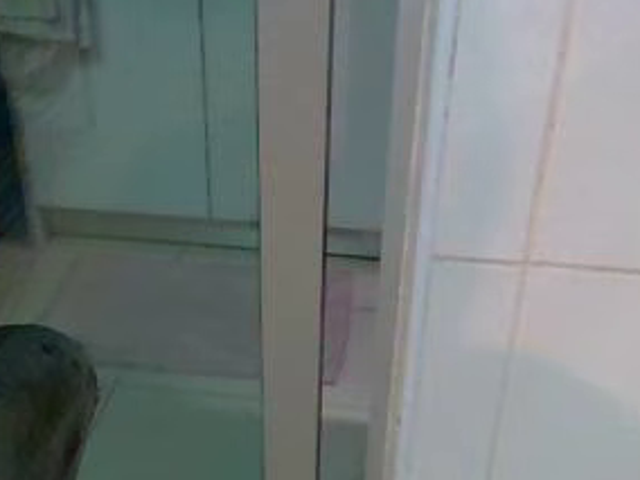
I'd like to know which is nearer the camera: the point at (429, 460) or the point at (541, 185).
point at (541, 185)
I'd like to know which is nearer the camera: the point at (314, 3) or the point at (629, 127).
point at (629, 127)
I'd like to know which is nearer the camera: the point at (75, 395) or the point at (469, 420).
point at (75, 395)
